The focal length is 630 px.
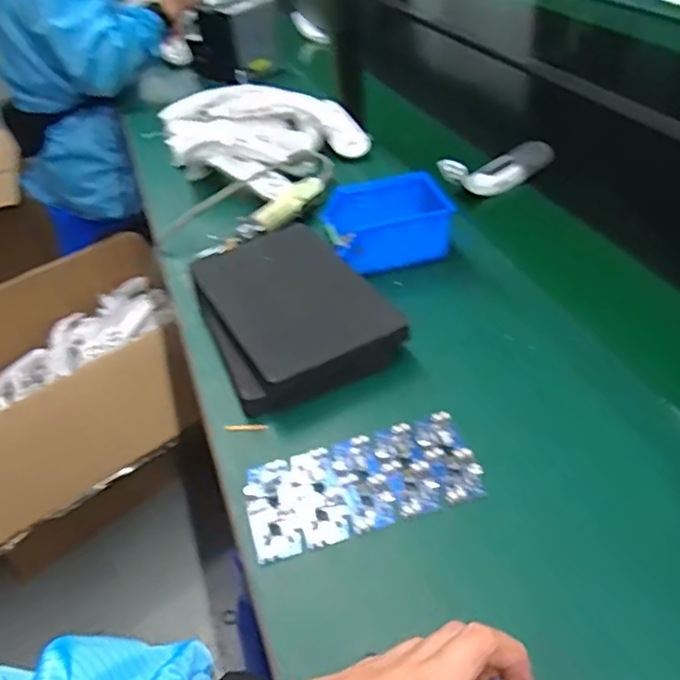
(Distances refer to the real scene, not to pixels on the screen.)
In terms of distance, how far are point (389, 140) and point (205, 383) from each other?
2.216 ft

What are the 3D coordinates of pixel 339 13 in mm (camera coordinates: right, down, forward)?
(-1, -929, 1789)

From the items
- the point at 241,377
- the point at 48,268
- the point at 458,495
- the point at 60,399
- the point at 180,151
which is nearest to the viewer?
the point at 458,495

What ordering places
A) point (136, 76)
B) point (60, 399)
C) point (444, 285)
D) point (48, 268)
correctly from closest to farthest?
point (444, 285)
point (60, 399)
point (136, 76)
point (48, 268)

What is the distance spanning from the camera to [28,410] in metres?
1.16

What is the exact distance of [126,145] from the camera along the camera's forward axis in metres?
1.45

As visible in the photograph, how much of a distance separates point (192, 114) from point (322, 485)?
0.85 metres

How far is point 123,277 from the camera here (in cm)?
160.8

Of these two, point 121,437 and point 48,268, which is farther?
point 48,268

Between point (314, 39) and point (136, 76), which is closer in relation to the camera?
point (136, 76)

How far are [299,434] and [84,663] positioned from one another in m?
0.29

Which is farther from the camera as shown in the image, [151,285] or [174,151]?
[151,285]

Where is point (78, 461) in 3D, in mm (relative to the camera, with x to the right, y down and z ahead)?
(-489, 227, 1175)

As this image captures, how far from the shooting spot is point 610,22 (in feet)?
7.09

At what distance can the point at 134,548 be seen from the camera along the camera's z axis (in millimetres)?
1473

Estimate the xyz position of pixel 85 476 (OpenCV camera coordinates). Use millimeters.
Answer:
(-471, 252, 1164)

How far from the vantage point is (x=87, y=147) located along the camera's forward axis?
4.818 ft

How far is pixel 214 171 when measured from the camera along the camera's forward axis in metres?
0.99

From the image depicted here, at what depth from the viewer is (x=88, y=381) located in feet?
3.96

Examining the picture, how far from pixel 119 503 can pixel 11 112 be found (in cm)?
95.4

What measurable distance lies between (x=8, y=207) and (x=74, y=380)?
0.89 meters

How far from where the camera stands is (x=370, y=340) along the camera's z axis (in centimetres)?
59.7

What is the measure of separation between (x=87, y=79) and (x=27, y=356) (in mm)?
675
